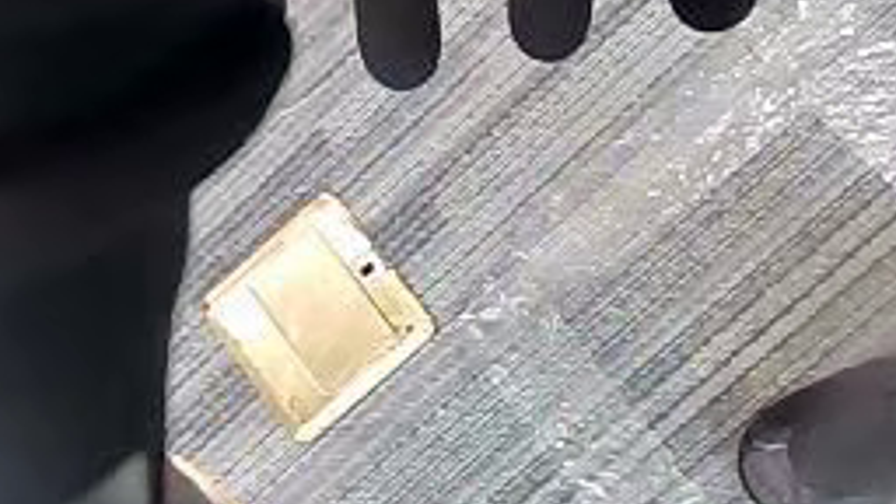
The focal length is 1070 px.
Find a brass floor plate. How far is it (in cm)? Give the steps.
Location: (320, 316)
Opposite edges: (259, 248), (372, 390)
Size in the image = √((372 − 259)² + (390 − 248)²) = 181 px
Actual size ≈ 10.6 cm
Distance = focal length × actual size ÷ size in the image = 1070 × 10.6 ÷ 181 = 62.7 cm
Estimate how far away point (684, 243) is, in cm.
57.3
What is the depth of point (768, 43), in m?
0.576
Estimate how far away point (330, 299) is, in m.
0.611
